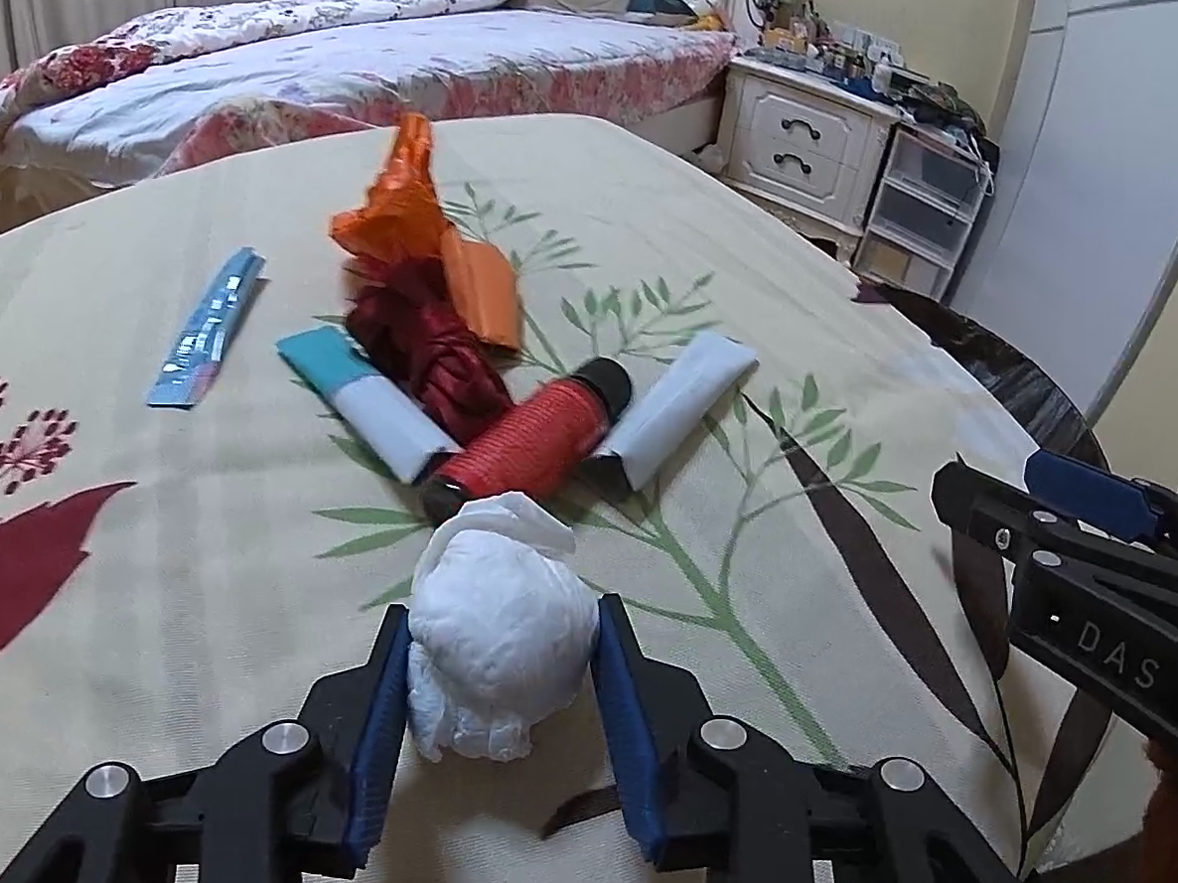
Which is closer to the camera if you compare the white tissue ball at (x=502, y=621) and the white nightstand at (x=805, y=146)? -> white tissue ball
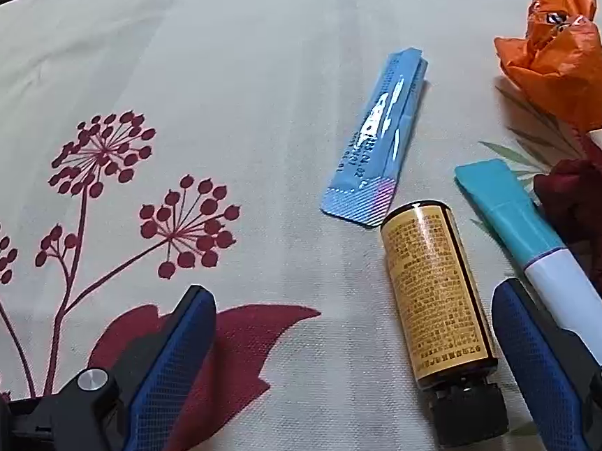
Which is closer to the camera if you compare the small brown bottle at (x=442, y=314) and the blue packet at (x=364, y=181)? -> small brown bottle
